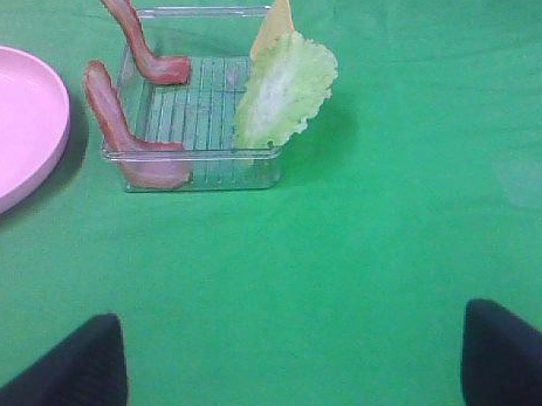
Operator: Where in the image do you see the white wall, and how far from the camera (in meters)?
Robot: I don't see a white wall.
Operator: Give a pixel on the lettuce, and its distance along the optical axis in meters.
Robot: x=286, y=87, 0.446m
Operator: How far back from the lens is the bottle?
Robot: The camera can't see the bottle from here.
